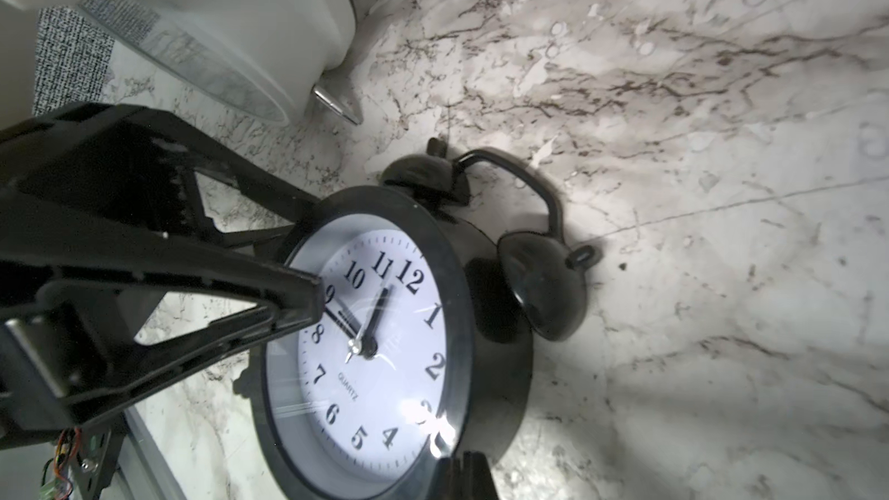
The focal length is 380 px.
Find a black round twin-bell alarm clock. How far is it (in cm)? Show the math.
Position in the image: (396, 386)
Edge pixels: (257, 430), (562, 227)
Apparent size = √((562 - 257)² + (430 - 227)²) = 366 px
Real size ≈ 13.1 cm
Distance = focal length × real size / apparent size = 380 × 13.1 / 366 = 13.6 cm
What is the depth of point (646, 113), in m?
0.12
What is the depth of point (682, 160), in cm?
11.6
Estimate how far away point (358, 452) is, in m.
0.13
